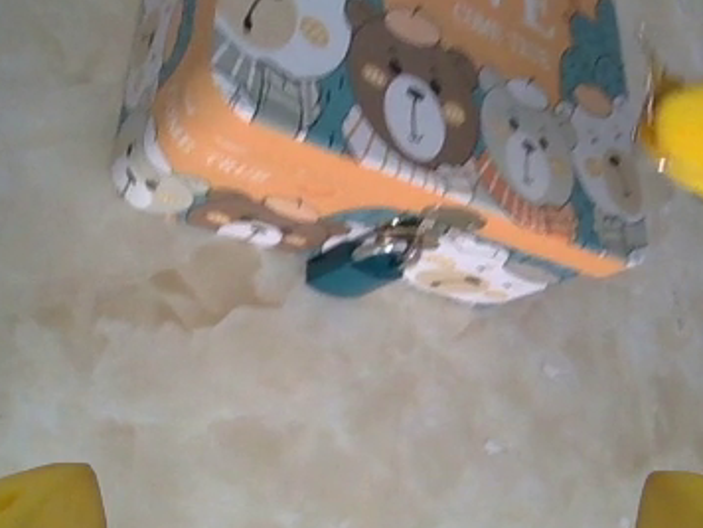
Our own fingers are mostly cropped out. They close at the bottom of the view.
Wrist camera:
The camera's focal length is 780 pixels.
[request] lateral delta fingertips to the tiny teal padlock @ (348, 262)
Give it in inches.
[reply] Left: 0.3 inches
